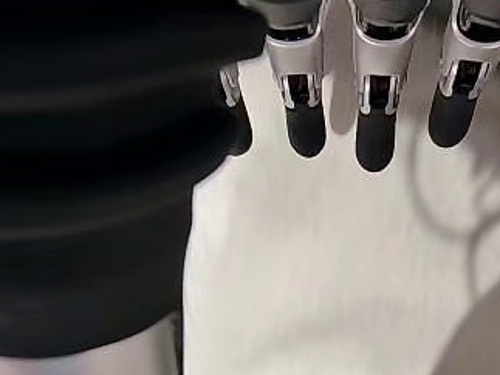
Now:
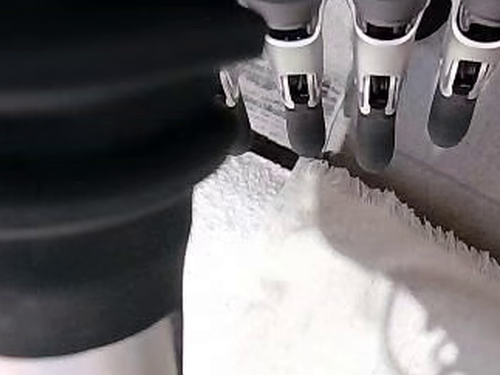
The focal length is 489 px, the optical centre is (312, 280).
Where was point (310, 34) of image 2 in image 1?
on the gripper
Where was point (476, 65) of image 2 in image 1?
on the gripper
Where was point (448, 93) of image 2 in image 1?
on the gripper
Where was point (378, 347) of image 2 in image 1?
[416, 194]
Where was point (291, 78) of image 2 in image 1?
on the gripper
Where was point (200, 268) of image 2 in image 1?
hidden
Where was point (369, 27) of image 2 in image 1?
on the gripper
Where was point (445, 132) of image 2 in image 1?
on the gripper
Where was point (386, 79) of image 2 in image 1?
on the gripper
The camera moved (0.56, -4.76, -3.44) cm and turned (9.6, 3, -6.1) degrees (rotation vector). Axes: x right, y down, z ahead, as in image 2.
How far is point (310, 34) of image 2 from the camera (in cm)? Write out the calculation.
Same point in image 1: it moves with the camera, so can't triangulate
Depth ~ 14.3 cm
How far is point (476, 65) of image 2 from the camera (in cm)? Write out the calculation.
Same point in image 1: it moves with the camera, so can't triangulate
Depth ~ 13.9 cm
